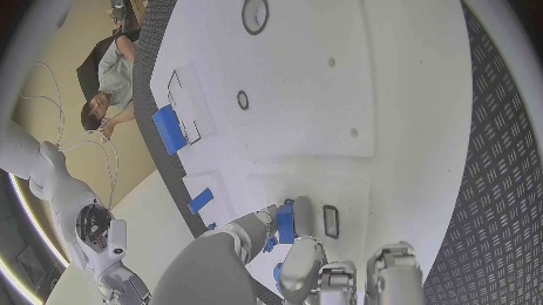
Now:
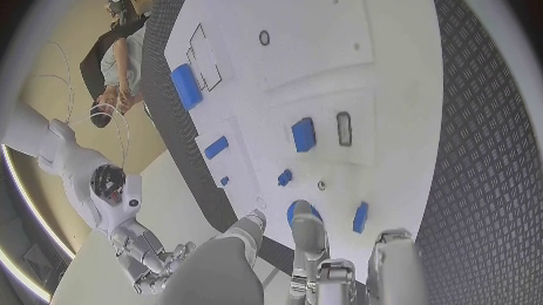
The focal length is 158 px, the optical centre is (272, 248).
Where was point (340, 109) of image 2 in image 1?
[328, 202]
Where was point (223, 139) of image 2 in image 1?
[208, 191]
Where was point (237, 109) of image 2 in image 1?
[220, 166]
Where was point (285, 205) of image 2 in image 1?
[271, 267]
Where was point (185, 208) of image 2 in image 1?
[178, 226]
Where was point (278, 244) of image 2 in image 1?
[266, 288]
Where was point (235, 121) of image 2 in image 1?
[218, 177]
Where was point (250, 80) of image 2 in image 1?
[231, 141]
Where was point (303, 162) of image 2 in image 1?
hidden
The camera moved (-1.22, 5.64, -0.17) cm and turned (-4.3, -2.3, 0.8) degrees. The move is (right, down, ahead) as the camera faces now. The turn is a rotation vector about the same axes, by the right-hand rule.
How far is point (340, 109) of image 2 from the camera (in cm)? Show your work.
Match in image 1: (328, 202)
Lens distortion: too large to triangulate
Depth ≈ 10.5 cm
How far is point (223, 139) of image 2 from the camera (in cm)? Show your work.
Match in image 1: (208, 191)
Lens distortion: too large to triangulate
Depth ≈ 21.7 cm
